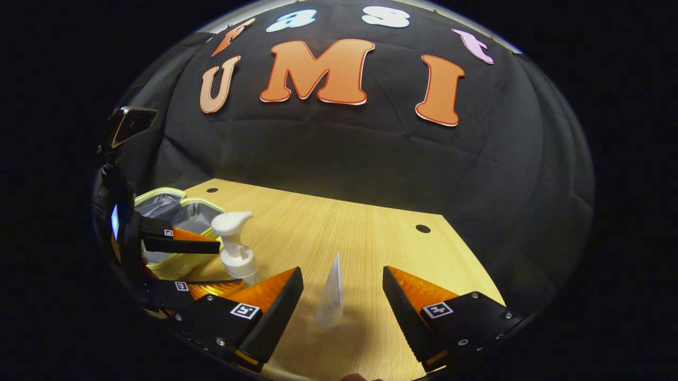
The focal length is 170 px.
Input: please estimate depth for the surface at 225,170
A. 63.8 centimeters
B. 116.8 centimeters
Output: A. 63.8 centimeters
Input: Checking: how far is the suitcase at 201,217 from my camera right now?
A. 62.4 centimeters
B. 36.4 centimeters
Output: B. 36.4 centimeters
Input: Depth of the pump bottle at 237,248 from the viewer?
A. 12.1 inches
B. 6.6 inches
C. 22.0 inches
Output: B. 6.6 inches
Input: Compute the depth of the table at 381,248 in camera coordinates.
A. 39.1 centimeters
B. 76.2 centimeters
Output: A. 39.1 centimeters
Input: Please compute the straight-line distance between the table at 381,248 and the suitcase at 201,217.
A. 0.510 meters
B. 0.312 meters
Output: A. 0.510 meters
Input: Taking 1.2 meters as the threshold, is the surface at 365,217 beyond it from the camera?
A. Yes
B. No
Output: B. No
